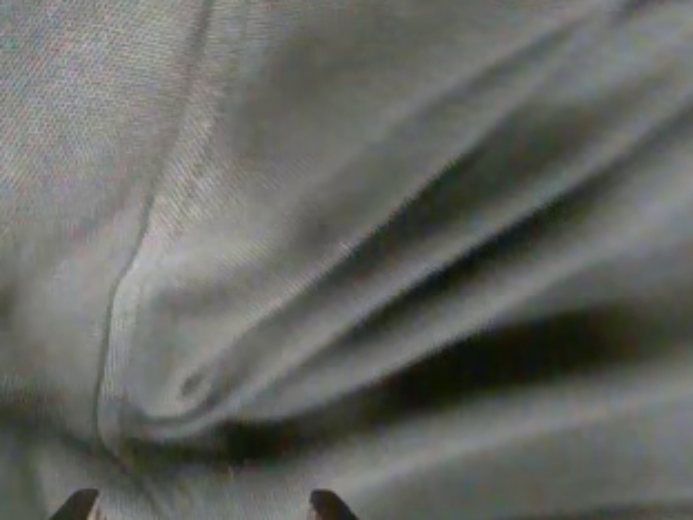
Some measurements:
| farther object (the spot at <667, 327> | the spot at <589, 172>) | spot at <667, 327> |
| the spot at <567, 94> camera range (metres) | 0.159 |
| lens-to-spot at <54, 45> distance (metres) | 0.121 |
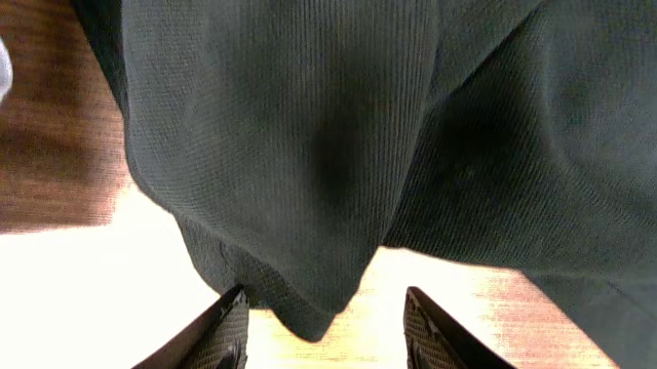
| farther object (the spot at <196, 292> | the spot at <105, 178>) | spot at <196, 292> |
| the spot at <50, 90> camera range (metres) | 0.097 |
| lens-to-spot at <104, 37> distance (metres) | 0.094 |
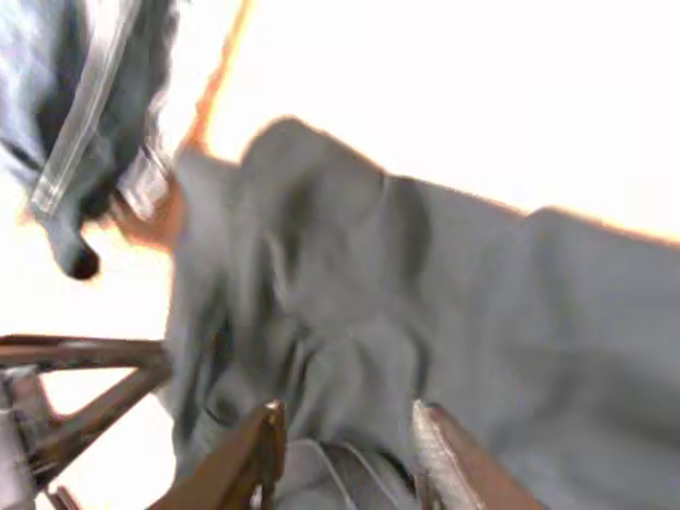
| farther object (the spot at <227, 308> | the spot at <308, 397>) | spot at <227, 308> |
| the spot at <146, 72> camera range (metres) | 0.286 |
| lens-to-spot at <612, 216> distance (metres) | 0.172 |
